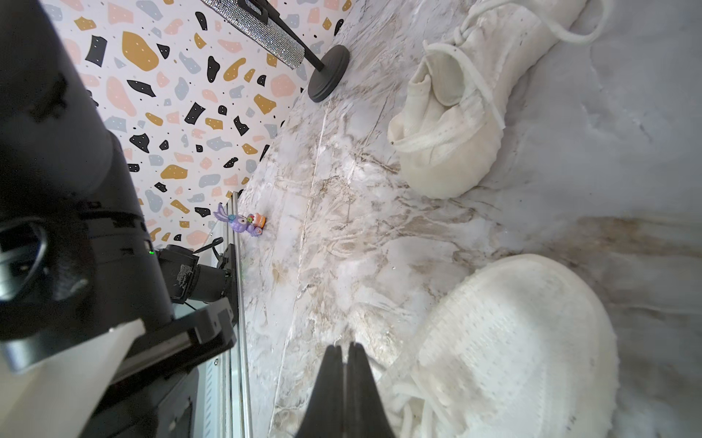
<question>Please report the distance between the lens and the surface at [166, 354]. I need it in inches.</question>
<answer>The camera sees the surface at [166, 354] at a depth of 3.8 inches.</answer>
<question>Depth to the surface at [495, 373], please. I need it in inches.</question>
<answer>The surface at [495, 373] appears at a camera distance of 5.0 inches.</answer>
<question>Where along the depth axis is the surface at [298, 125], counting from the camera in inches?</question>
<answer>From the look of it, the surface at [298, 125] is 21.3 inches from the camera.</answer>
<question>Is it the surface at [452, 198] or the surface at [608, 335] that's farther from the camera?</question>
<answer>In terms of distance to the camera, between the surface at [452, 198] and the surface at [608, 335] the larger belongs to the surface at [452, 198].</answer>
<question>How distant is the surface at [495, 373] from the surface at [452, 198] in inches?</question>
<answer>Measured in 3D, the distance from the surface at [452, 198] to the surface at [495, 373] is 5.0 inches.</answer>
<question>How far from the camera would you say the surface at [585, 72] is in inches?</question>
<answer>The z-distance from the camera to the surface at [585, 72] is 6.8 inches.</answer>
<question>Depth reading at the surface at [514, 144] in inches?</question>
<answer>The camera's distance to the surface at [514, 144] comes out to 7.5 inches.</answer>
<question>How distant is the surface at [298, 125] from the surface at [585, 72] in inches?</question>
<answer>The Euclidean distance from the surface at [585, 72] to the surface at [298, 125] measures 18.4 inches.</answer>
